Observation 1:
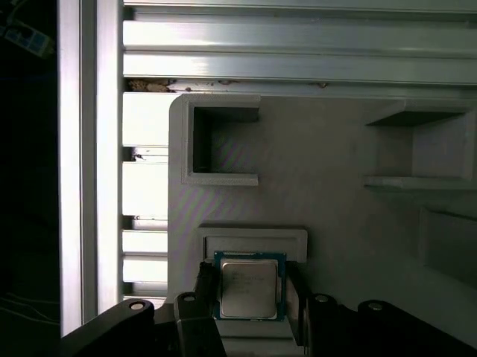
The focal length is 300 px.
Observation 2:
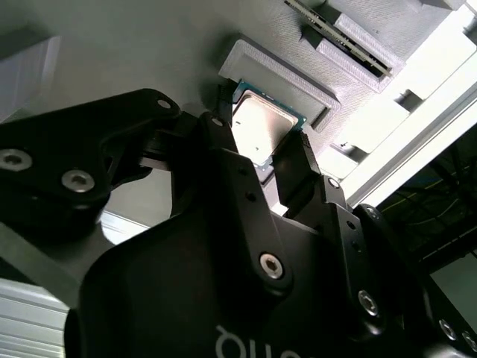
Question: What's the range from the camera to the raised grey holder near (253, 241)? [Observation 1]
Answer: It's about 157 millimetres away.

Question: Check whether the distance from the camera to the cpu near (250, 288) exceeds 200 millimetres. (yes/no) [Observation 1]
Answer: No.

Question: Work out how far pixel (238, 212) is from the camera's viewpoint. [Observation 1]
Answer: The depth is 165 millimetres.

